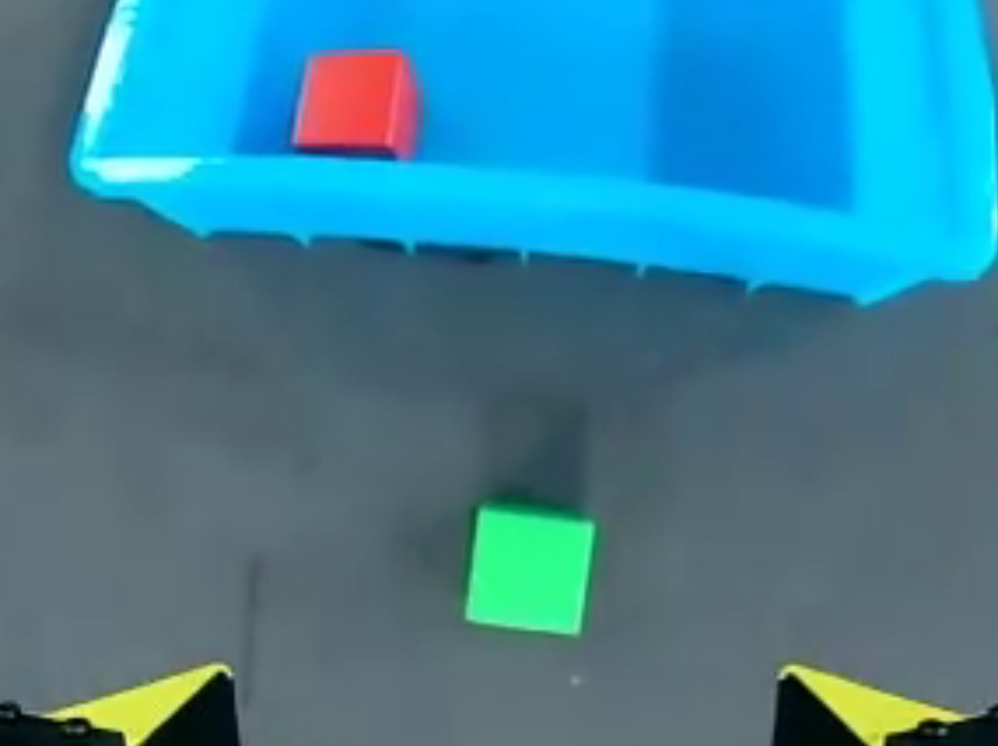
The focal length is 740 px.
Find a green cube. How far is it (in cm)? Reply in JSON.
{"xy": [527, 551], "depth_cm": 18.8}
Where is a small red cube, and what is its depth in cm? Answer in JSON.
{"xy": [355, 99], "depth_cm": 19.0}
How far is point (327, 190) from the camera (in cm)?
15.3
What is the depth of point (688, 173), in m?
0.21
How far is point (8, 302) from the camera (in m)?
0.22
